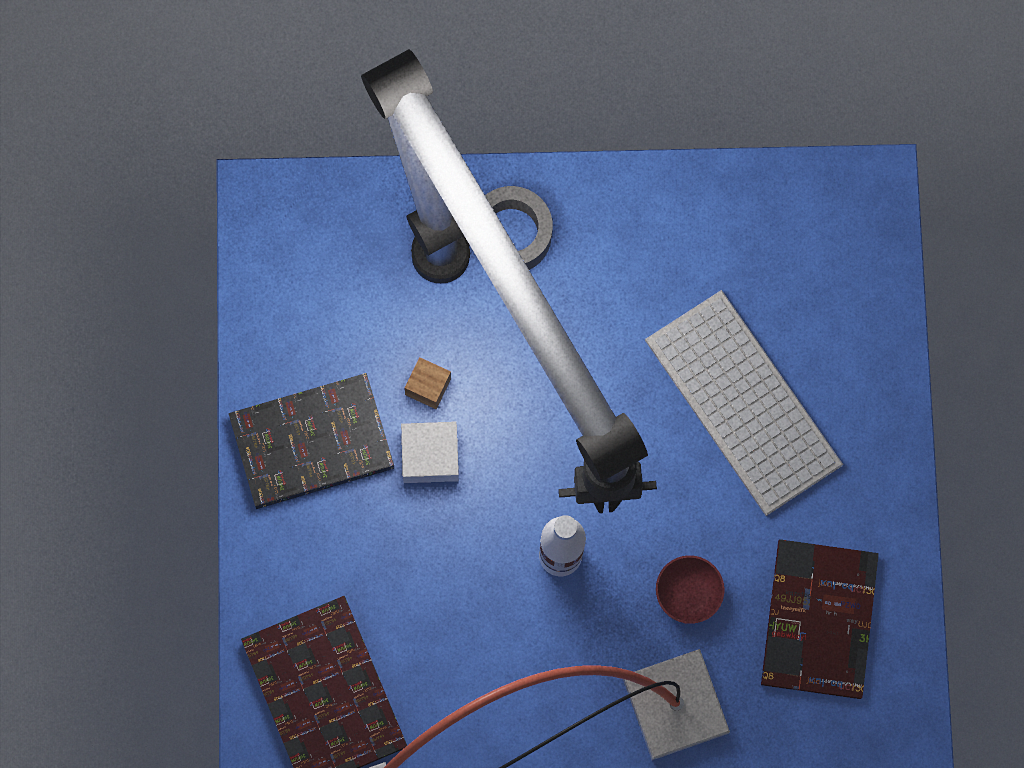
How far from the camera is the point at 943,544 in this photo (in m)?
4.719

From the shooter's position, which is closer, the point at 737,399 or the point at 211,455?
the point at 737,399

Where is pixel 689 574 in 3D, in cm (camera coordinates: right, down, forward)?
(24.6, 26.4, 395.0)

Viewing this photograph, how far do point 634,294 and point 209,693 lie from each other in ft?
3.614

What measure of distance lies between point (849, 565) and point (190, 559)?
1249mm

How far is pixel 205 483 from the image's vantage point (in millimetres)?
4726

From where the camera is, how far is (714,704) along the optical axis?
3.886m

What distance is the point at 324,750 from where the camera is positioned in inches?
152.59

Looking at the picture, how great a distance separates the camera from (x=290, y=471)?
3953 mm

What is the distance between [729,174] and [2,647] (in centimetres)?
147.6

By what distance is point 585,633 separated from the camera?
154.88 inches

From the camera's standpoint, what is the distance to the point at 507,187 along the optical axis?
402.3 centimetres

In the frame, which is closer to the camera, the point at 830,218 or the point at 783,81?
the point at 830,218

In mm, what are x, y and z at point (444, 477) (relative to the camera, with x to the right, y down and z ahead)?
(-93, 129, 3946)

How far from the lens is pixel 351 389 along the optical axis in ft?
13.058

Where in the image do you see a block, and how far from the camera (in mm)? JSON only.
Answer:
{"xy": [427, 383], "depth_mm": 3959}

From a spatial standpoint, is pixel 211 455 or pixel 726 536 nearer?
pixel 726 536

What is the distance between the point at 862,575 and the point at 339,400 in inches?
30.09

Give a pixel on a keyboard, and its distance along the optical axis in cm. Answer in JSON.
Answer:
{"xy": [744, 403], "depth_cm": 399.0}
